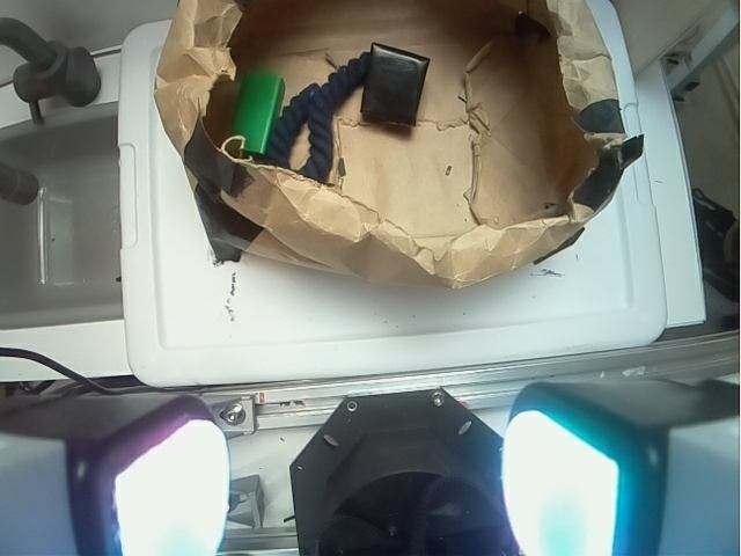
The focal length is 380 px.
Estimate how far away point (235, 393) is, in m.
0.279
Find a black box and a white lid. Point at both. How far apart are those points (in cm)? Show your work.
Black box: pixel (394, 82), depth ≈ 26.5 cm
White lid: pixel (382, 326), depth ≈ 28.1 cm
Offset in the image plane ≈ 17.3 cm
Depth offset = 28.1 - 26.5 = 1.6 cm
Straight-line distance = √(offset in the image plane² + depth offset²) = √(17.3² + 1.6²) = 17.4 cm
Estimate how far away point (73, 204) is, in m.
0.292
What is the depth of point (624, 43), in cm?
28.6
